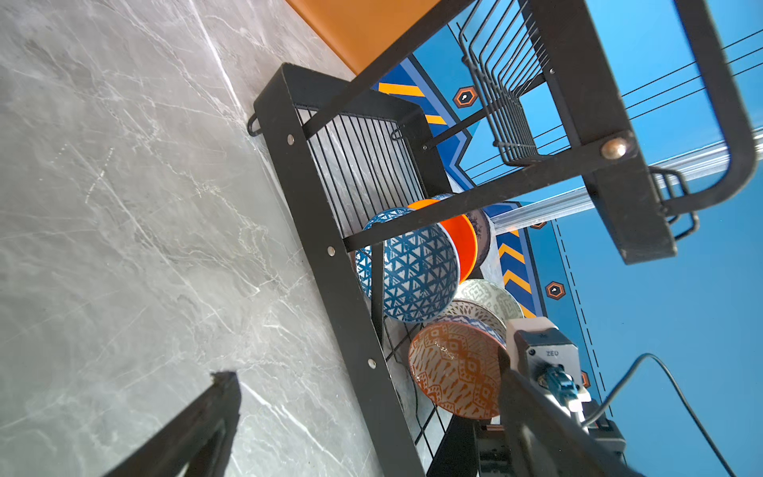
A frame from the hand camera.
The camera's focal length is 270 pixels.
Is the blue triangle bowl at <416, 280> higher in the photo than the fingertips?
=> Yes.
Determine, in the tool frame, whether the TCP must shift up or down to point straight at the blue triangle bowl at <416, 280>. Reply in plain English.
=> In the tool frame, the vertical direction toward the blue triangle bowl at <416, 280> is down.
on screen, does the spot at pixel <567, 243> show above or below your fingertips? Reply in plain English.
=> In the picture, the spot at pixel <567, 243> is above the fingertips.
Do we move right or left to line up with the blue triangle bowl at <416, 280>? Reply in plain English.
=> Compared with the jaws, the blue triangle bowl at <416, 280> is off to the right.
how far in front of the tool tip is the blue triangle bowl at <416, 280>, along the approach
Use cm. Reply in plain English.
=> Ignoring sideways offset, the blue triangle bowl at <416, 280> is ahead of the fingertips along the tool axis by 17.3 centimeters.
